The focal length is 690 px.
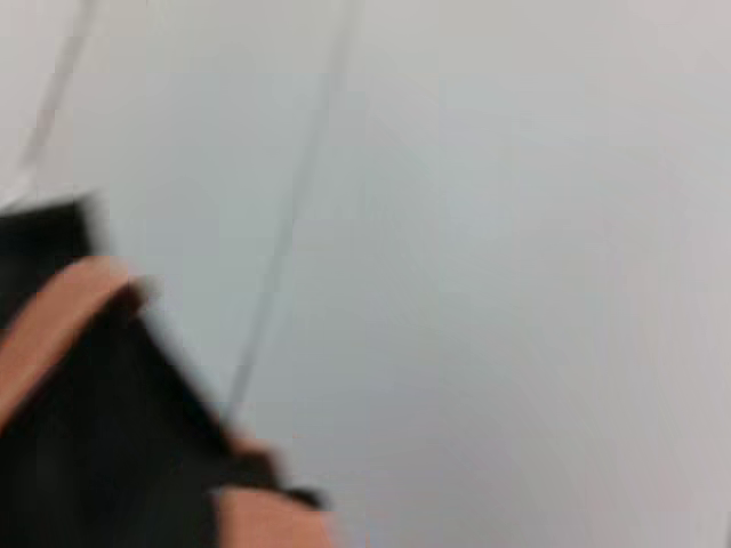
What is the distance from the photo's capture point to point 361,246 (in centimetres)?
60.3

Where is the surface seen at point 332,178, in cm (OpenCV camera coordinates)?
(-3.7, -9.0, 63.7)

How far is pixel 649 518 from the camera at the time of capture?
0.448 metres

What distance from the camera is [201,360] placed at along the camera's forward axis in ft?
2.124

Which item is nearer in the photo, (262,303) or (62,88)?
(262,303)

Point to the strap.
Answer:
(58, 319)

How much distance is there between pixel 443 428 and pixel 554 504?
0.095 metres

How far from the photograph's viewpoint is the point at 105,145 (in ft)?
2.610

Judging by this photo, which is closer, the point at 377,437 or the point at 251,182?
the point at 377,437

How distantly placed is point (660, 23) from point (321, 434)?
0.418 m

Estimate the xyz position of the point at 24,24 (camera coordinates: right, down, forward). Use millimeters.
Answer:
(-402, -290, 805)

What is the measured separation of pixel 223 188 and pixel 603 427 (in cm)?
42.3

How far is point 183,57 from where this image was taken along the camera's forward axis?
2.538ft

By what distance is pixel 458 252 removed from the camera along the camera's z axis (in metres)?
0.559

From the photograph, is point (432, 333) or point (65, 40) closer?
point (432, 333)

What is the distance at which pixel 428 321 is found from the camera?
555 mm

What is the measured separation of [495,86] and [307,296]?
242 mm

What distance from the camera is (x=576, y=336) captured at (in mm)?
499
